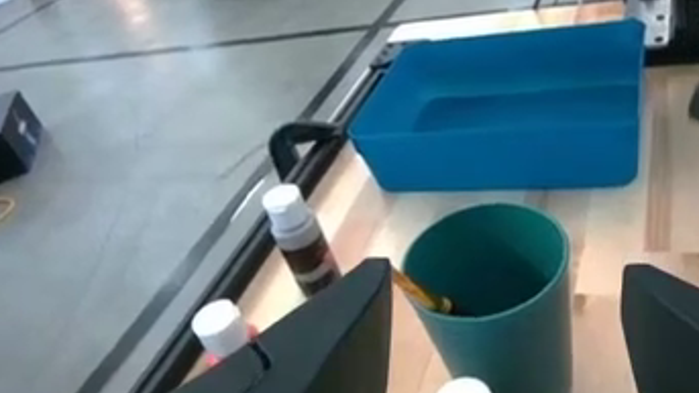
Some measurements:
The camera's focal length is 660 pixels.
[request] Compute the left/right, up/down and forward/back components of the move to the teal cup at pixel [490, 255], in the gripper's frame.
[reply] Right: 0.013 metres / down: 0.116 metres / forward: 0.240 metres.
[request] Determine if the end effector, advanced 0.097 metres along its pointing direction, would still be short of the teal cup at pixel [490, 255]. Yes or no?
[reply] Yes.
